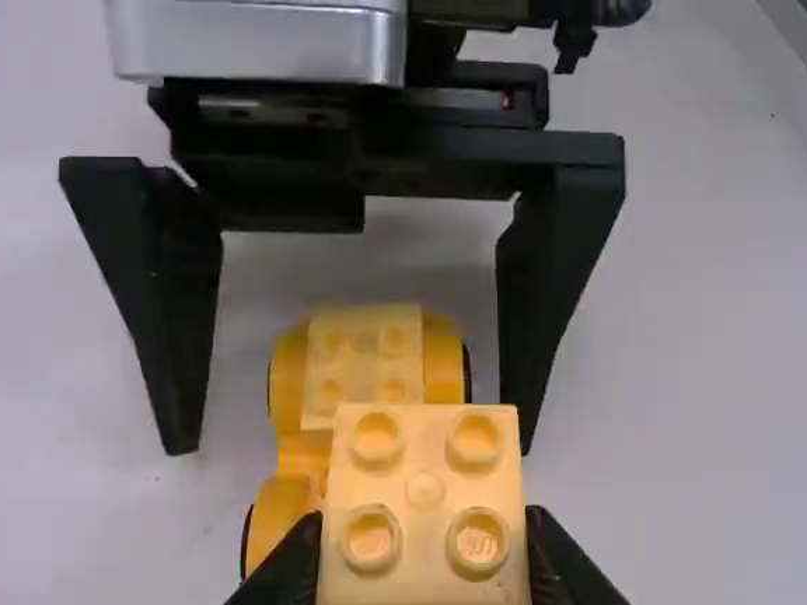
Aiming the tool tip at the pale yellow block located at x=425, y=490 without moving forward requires 0.0cm to the left and 1.3cm up.
